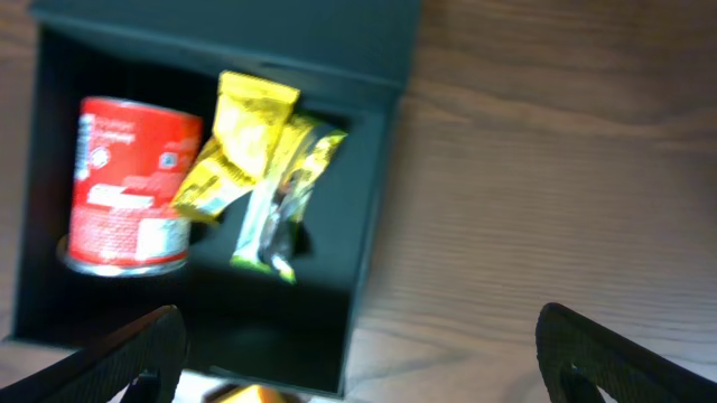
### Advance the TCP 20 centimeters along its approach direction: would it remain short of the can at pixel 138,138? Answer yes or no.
No

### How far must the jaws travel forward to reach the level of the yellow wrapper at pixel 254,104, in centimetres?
Close to 15.6 centimeters.

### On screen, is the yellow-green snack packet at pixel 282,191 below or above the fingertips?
The yellow-green snack packet at pixel 282,191 appears above the fingertips in the camera image.

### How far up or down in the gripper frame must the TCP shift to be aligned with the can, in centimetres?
1.8 centimeters up in the tool frame.

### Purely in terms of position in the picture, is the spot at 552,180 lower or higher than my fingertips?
The spot at 552,180 is higher in the picture.

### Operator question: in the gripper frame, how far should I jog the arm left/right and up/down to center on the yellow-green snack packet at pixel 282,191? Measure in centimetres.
You'd move 4.8 centimeters left and 2.2 centimeters down.

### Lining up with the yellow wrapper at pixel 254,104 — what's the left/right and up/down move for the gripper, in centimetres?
Go 6.3 centimeters left and 3.2 centimeters up.

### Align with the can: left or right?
Should be left.

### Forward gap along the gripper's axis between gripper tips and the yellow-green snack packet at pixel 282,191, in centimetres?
Around 14.5 centimeters to go.

